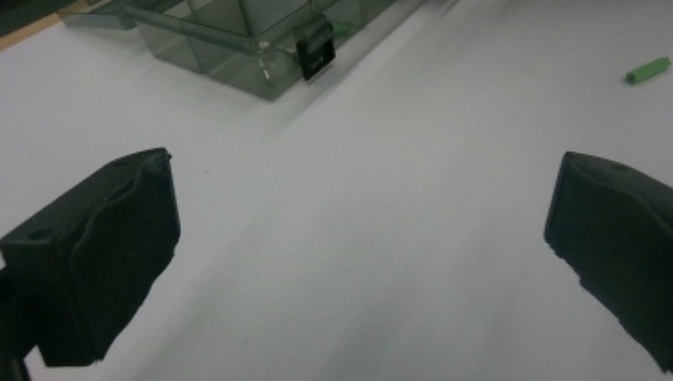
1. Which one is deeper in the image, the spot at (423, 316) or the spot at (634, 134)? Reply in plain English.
The spot at (634, 134), by depth.
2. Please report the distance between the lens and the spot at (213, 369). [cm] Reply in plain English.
Approximately 13.3 centimeters.
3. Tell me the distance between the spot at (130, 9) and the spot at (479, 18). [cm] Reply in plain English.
Roughly 23.2 centimeters.
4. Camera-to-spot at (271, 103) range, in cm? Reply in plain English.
23.0 centimeters or so.
